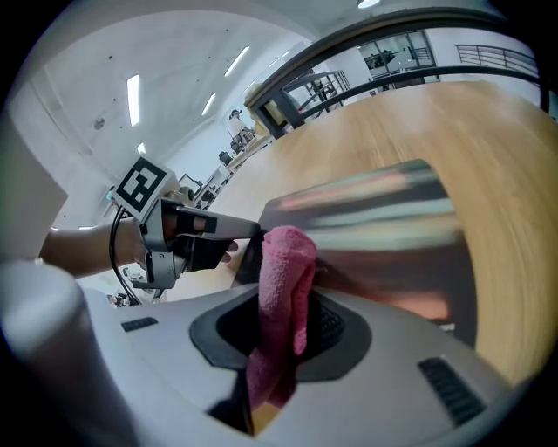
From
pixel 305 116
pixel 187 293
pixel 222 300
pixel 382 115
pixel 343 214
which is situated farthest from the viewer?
pixel 305 116

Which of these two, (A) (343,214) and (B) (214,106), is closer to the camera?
(A) (343,214)

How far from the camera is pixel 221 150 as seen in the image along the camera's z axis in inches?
184.27

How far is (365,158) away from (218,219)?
211 millimetres

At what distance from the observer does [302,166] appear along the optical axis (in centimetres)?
25.5

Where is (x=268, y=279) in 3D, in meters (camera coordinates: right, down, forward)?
(-0.010, 0.038, 0.074)

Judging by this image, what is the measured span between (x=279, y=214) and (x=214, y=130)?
6213 millimetres

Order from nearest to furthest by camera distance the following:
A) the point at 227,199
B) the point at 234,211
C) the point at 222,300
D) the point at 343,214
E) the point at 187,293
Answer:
the point at 222,300, the point at 343,214, the point at 187,293, the point at 234,211, the point at 227,199

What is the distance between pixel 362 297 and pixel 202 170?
5.537m

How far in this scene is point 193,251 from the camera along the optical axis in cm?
15.7

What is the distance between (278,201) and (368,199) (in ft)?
0.462

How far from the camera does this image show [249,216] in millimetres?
258

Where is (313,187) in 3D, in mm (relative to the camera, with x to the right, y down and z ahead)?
(42, -44, 187)

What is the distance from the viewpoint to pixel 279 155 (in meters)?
0.392

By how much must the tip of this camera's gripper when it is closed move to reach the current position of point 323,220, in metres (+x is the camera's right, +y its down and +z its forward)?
(0.049, -0.050, 0.034)

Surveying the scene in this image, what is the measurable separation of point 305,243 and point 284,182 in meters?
0.186

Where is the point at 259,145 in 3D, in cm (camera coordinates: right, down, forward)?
(-24.1, -67.5, 112.2)

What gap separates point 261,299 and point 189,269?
0.151 meters

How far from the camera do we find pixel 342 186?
0.153 m

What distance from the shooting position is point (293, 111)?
0.545 m

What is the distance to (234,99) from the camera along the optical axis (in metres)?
3.659

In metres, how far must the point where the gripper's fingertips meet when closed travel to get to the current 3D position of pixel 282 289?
0.037

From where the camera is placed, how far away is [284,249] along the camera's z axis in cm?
8.1

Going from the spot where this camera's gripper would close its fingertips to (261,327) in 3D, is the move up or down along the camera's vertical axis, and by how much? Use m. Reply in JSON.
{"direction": "down", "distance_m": 0.019}

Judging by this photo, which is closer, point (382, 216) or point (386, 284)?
point (386, 284)

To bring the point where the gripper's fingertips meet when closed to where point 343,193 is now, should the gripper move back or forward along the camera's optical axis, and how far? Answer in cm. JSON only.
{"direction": "forward", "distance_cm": 3.7}

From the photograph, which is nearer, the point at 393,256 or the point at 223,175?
the point at 393,256
